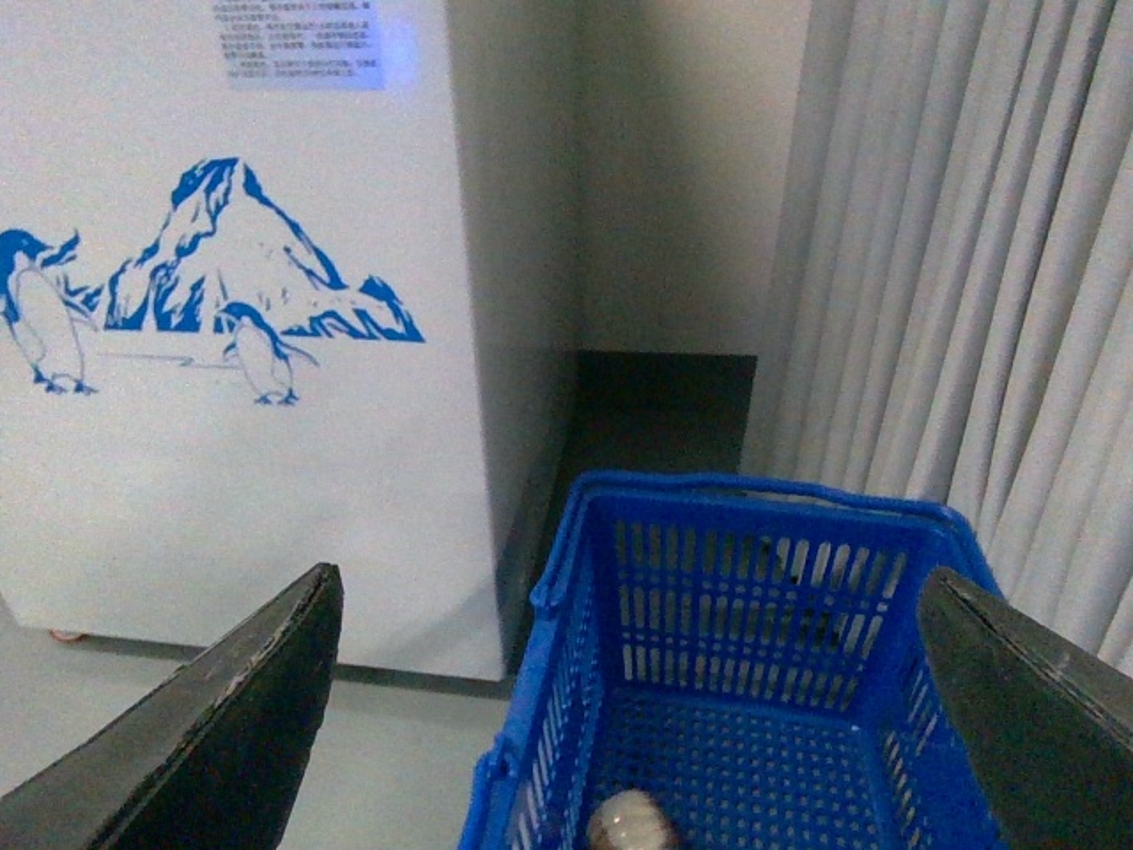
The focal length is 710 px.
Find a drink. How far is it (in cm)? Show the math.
Pixel: (624, 824)
Opposite edges: (590, 819), (668, 819)
Apparent size = 668 - 590 = 78 px
Real size ~ 6.5 cm
Depth = focal length * real size / apparent size = 710 * 6.5 / 78 = 59.2 cm
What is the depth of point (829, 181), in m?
0.687
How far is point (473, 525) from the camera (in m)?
0.579
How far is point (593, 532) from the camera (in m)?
0.592
